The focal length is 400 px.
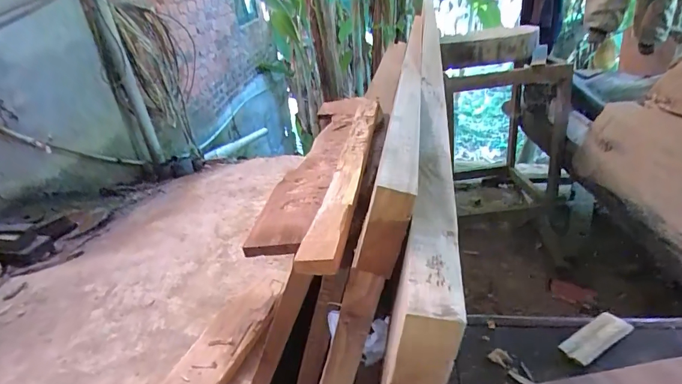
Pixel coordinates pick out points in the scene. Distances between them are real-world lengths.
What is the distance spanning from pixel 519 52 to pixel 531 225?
0.686m

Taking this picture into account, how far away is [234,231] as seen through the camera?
5.962 feet

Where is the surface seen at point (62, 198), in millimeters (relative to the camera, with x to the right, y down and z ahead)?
(-1564, 39, 2234)

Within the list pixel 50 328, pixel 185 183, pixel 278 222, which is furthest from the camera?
pixel 185 183

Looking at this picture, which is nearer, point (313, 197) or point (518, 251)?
point (313, 197)

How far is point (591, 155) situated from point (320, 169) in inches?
39.76

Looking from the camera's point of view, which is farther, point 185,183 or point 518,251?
point 185,183

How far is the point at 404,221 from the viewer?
33.3 cm

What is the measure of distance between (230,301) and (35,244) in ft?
3.551

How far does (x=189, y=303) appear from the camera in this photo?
139.6 centimetres

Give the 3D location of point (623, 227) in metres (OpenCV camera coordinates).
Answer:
(0.741, 0.094, 1.045)

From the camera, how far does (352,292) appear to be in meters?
0.378

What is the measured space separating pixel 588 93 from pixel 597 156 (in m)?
0.567

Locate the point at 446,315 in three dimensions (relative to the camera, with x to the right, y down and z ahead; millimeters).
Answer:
(65, 76, 246)

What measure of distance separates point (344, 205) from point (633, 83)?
162.4cm

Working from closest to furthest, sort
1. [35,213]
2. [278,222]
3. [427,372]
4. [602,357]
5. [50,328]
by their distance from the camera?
1. [427,372]
2. [602,357]
3. [278,222]
4. [50,328]
5. [35,213]

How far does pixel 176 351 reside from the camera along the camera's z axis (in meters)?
1.224

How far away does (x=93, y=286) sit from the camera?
5.090 ft

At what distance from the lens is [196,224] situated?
81.03 inches

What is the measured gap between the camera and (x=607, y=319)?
35.1cm

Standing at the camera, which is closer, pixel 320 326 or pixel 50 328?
pixel 320 326

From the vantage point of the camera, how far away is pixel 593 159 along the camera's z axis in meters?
1.218

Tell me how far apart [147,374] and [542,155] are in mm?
2552
